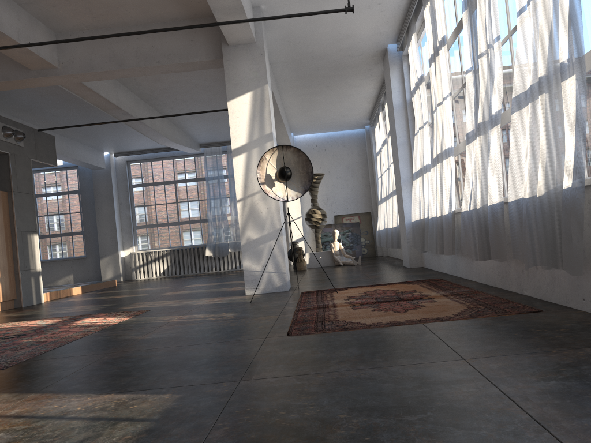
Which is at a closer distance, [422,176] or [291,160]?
[291,160]

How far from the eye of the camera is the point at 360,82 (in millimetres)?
11033

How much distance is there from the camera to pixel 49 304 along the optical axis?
9.02 meters

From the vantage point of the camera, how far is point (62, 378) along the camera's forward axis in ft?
9.68

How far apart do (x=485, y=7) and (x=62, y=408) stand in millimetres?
4637

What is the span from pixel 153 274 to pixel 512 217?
44.2 feet

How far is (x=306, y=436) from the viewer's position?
1702 millimetres

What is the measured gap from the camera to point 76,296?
10379 millimetres

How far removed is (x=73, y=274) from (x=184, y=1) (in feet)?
38.9

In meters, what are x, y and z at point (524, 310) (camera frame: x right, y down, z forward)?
(1.48, 0.56, 3.65)

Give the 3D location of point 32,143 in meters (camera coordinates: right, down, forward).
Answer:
(-5.42, -1.70, 9.72)

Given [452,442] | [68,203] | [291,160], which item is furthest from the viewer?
[68,203]

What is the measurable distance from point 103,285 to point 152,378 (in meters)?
10.8

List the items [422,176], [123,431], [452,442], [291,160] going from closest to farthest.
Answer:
[452,442], [123,431], [291,160], [422,176]

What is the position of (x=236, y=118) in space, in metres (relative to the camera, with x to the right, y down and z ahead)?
(-1.11, -1.58, 7.08)

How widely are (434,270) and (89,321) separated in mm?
5018

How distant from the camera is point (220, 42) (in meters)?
7.27

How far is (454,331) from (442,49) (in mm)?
4215

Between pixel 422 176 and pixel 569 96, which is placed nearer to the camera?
pixel 569 96

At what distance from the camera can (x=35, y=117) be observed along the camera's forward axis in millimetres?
11248

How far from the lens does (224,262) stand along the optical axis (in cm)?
1565

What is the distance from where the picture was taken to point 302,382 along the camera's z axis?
2.36m

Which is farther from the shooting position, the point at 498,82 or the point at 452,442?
the point at 498,82
